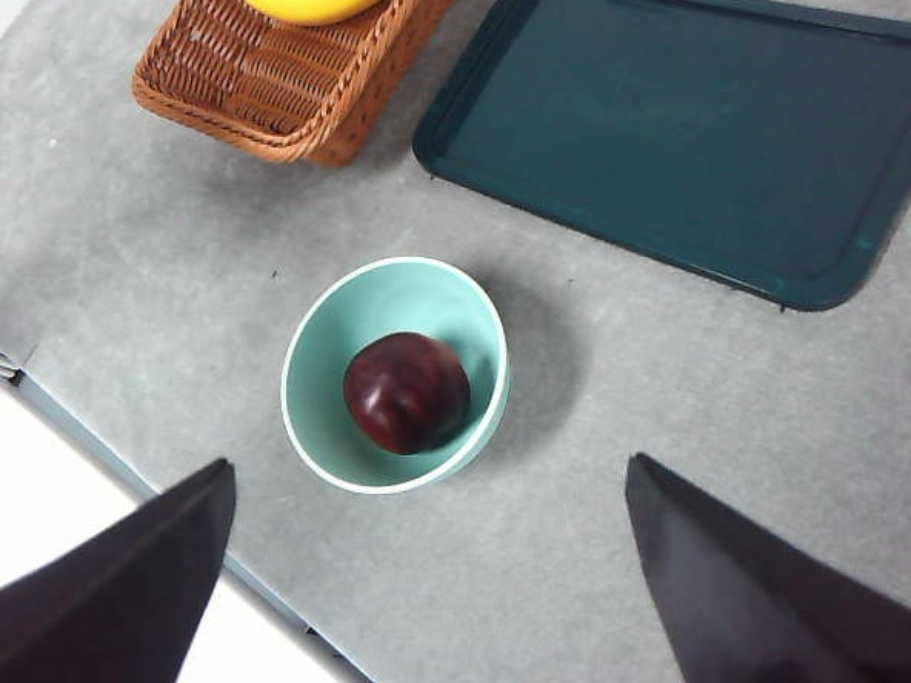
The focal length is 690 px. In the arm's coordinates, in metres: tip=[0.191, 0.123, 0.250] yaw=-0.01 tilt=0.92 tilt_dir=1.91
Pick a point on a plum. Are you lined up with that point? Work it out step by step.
Plum: at (407, 383)
Spot straight below the gripper: (638, 594)
Gap right in the image ≈ -0.086 m
Gap up in the image ≈ 0.089 m
Image right, in the arm's axes = (cos(yaw), sin(yaw)) = (cos(-0.01), sin(-0.01)) = (1.000, -0.010)
Image up, in the arm's axes = (-sin(yaw), cos(yaw)) = (0.010, 1.000)
Move = gap right · image right + gap up · image up = -0.086 · (1.000, -0.010) + 0.089 · (0.010, 1.000) = (-0.085, 0.090) m
Goal = tip + move = (0.191, 0.123) + (-0.085, 0.090) = (0.106, 0.213) m
Length of the move = √((-0.085)² + 0.090²) = 0.124 m
Lined up (within 0.02 m)? 0.124 ≥ 0.02, so no
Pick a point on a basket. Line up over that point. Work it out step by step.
Basket: at (283, 91)
Spot straight below the gripper: (638, 594)
Gap right in the image ≈ -0.203 m
Gap up in the image ≈ 0.343 m
Image right, in the arm's axes = (cos(yaw), sin(yaw)) = (cos(-0.01), sin(-0.01)) = (1.000, -0.010)
Image up, in the arm's axes = (-sin(yaw), cos(yaw)) = (0.010, 1.000)
Move = gap right · image right + gap up · image up = -0.203 · (1.000, -0.010) + 0.343 · (0.010, 1.000) = (-0.200, 0.345) m
Goal = tip + move = (0.191, 0.123) + (-0.200, 0.345) = (-0.009, 0.468) m
Length of the move = √((-0.200)² + 0.345²) = 0.399 m
Already lined up (within 0.02 m)? 0.399 ≥ 0.02, so no
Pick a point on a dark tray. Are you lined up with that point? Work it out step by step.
Dark tray: at (720, 136)
Spot straight below the gripper: (638, 594)
Gap right in the image ≈ 0.074 m
Gap up in the image ≈ 0.224 m
Image right, in the arm's axes = (cos(yaw), sin(yaw)) = (cos(-0.01), sin(-0.01)) = (1.000, -0.010)
Image up, in the arm's axes = (-sin(yaw), cos(yaw)) = (0.010, 1.000)
Move = gap right · image right + gap up · image up = 0.074 · (1.000, -0.010) + 0.224 · (0.010, 1.000) = (0.076, 0.223) m
Goal = tip + move = (0.191, 0.123) + (0.076, 0.223) = (0.267, 0.346) m
Length of the move = √(0.076² + 0.223²) = 0.236 m
Lined up (within 0.02 m)? 0.236 ≥ 0.02, so no
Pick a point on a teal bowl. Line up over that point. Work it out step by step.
Teal bowl: at (396, 294)
Spot straight below the gripper: (638, 594)
Gap right in the image ≈ -0.104 m
Gap up in the image ≈ 0.151 m
Image right, in the arm's axes = (cos(yaw), sin(yaw)) = (cos(-0.01), sin(-0.01)) = (1.000, -0.010)
Image up, in the arm's axes = (-sin(yaw), cos(yaw)) = (0.010, 1.000)
Move = gap right · image right + gap up · image up = -0.104 · (1.000, -0.010) + 0.151 · (0.010, 1.000) = (-0.102, 0.152) m
Goal = tip + move = (0.191, 0.123) + (-0.102, 0.152) = (0.089, 0.275) m
Length of the move = √((-0.102)² + 0.152²) = 0.183 m
Already lined up (within 0.02 m)? 0.183 ≥ 0.02, so no
